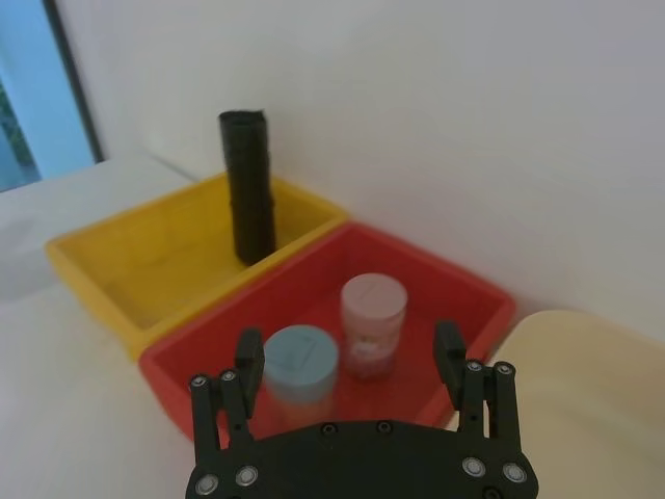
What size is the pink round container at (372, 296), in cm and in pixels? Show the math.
Physical span ≈ 8.4 cm
Edges: (374, 273), (374, 376)
Span in pixels = 376 - 273 = 103 px
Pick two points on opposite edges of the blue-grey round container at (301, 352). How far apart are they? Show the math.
Physical span ≈ 5.1 cm
Edges: (301, 324), (301, 402)
Span in pixels = 402 - 324 = 78 px
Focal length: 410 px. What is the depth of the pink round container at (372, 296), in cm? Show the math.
Distance = focal length × physical span / span in pixels = 410 × 8.4 / 103 = 33.4 cm
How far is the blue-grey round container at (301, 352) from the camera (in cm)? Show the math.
Distance = focal length × physical span / span in pixels = 410 × 5.1 / 78 = 26.8 cm
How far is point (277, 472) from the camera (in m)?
0.103
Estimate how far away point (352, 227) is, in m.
0.406
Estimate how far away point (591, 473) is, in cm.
28.4
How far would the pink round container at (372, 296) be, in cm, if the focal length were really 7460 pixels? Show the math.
Distance = focal length × physical span / span in pixels = 7460 × 8.4 / 103 = 608.4 cm
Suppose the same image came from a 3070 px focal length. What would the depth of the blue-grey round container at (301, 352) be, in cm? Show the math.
Distance = focal length × physical span / span in pixels = 3070 × 5.1 / 78 = 200.7 cm
